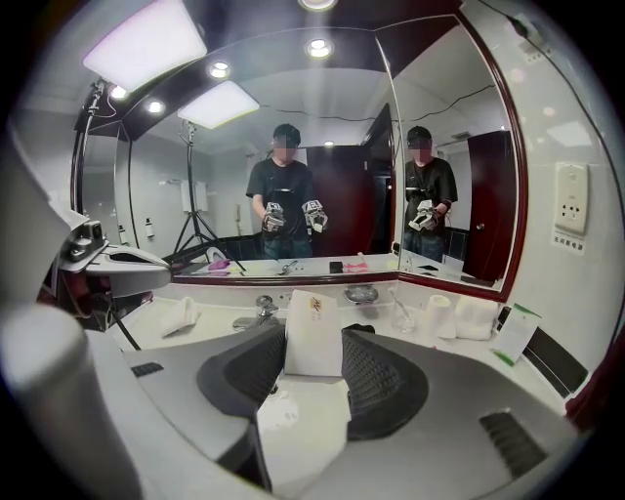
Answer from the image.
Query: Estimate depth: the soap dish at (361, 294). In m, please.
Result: 0.449 m, roughly.
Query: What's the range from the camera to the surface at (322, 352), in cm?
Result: The surface at (322, 352) sits about 9.6 cm away.
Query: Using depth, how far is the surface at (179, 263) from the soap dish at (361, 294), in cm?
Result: Best guess: 162.1 cm.
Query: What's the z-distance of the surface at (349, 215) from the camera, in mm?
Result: The surface at (349, 215) sits about 1683 mm away.
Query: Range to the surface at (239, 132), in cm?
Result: The depth is 134.4 cm.
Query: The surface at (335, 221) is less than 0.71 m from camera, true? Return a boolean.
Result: false
